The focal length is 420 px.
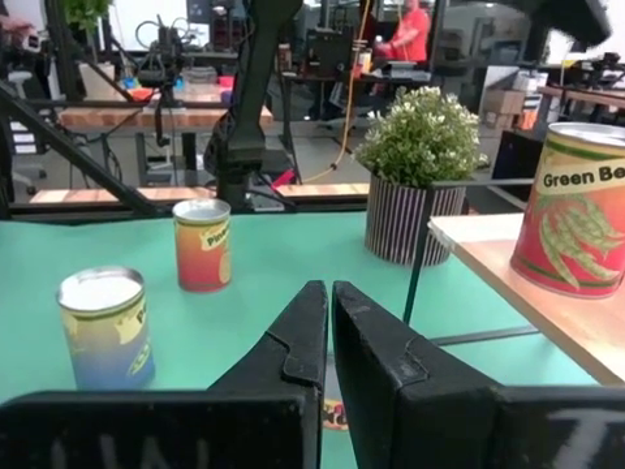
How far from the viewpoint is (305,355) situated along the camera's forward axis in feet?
0.22

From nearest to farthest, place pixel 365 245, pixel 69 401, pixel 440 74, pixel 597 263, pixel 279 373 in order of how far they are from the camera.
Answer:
pixel 69 401 → pixel 279 373 → pixel 597 263 → pixel 365 245 → pixel 440 74

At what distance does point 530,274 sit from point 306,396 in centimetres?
29.8

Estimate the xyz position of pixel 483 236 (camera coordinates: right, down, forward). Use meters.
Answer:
(0.142, 0.002, 0.357)

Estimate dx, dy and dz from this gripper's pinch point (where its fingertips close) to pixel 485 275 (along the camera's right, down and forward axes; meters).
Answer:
(0.118, 0.011, 0.202)

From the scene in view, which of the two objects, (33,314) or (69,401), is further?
(33,314)

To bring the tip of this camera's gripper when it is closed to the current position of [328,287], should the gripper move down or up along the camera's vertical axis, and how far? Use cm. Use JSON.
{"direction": "down", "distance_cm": 4.8}

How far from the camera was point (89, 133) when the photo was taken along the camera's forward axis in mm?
1571

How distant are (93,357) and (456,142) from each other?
0.46m

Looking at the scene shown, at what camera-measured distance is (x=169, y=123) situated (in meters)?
1.57

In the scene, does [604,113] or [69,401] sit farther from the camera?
[604,113]

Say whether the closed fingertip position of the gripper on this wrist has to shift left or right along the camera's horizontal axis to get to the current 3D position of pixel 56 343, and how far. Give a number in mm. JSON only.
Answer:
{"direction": "left", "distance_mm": 261}

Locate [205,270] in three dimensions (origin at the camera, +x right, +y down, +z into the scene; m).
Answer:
(-0.127, 0.042, 0.497)

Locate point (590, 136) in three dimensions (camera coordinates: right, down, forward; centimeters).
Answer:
(17.2, -6.1, 26.6)

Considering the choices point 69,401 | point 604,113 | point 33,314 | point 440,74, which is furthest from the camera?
point 440,74

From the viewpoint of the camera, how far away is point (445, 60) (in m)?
4.93

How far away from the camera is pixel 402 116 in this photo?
54.9 centimetres

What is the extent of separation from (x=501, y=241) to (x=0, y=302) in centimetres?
52.1

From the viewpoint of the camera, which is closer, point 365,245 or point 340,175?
point 365,245

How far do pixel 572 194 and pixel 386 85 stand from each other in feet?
14.23

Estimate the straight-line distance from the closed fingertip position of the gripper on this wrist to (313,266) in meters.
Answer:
0.48

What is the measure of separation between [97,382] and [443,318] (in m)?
0.37

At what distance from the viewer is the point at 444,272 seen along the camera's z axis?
1.954ft

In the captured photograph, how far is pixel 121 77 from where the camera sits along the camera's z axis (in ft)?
6.06

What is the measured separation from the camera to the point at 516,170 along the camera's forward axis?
3.62 m

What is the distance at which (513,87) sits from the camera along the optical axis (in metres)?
4.80

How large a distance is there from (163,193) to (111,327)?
0.51 metres
